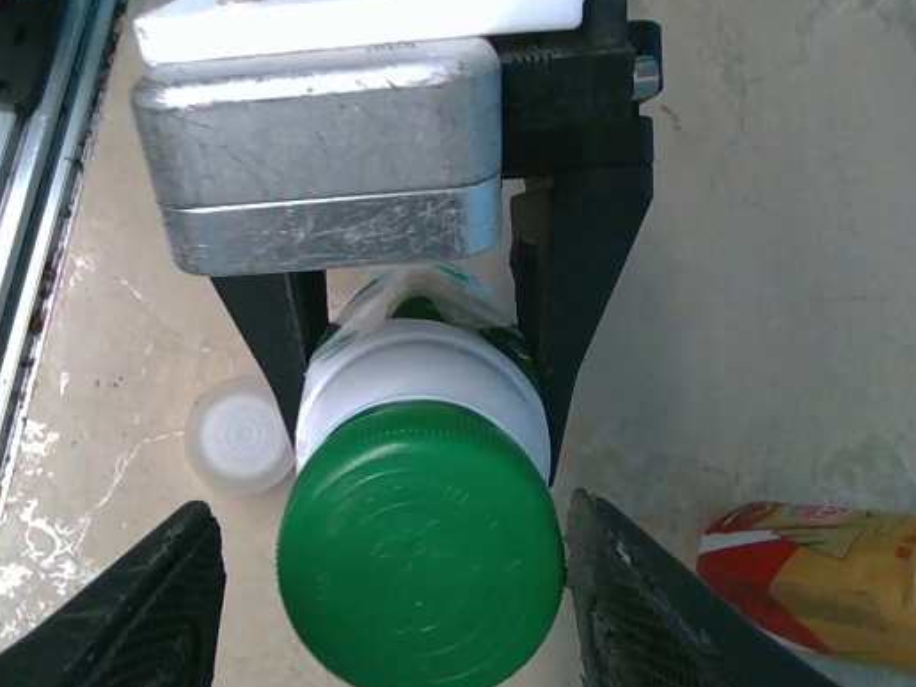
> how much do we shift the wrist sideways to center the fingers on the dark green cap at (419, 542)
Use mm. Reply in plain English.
It's 3 millimetres to the right.
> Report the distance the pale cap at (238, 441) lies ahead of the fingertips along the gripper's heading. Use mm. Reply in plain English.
Approx. 199 millimetres.
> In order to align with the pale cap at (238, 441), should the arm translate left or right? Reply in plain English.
Left, that's it.
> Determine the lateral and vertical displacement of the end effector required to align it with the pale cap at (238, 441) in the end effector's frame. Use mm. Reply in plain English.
The gripper should go 75 millimetres to the left and 148 millimetres down.
